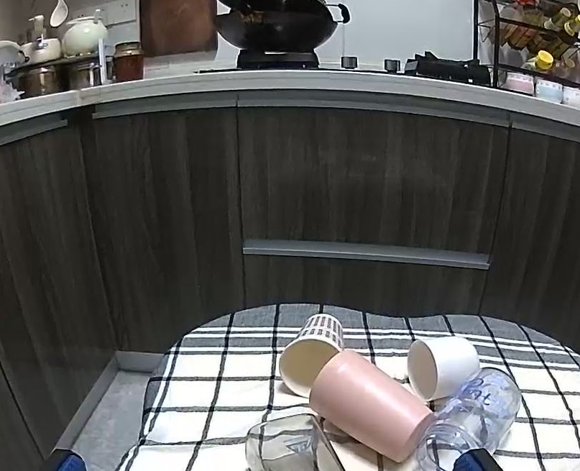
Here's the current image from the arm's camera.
Which would the camera see as farther away: the point at (479, 231) or the striped paper cup near (312, 345)? Tell me briefly.
Answer: The point at (479, 231).
I'm trying to figure out if the point at (90, 47) or the point at (139, 133) is closer to the camera. Which? Answer in a sentence.
Answer: Pretty sure it's the point at (139, 133).
What is the depth value of the point at (265, 179)? I need it in m. Round it. Tell me briefly.
Answer: Somewhere near 0.98 metres.
What is the distance between the camera and the point at (118, 5)? I need it in m. Round it. Tell me briefly.
Answer: Around 1.34 metres.
Would you say the point at (305, 162) lies more than 2 metres from where the camera is?
Answer: No
i need the depth for the point at (183, 154)
I need it in m. Round it. Tell me briefly.
Answer: 0.98 metres, roughly.
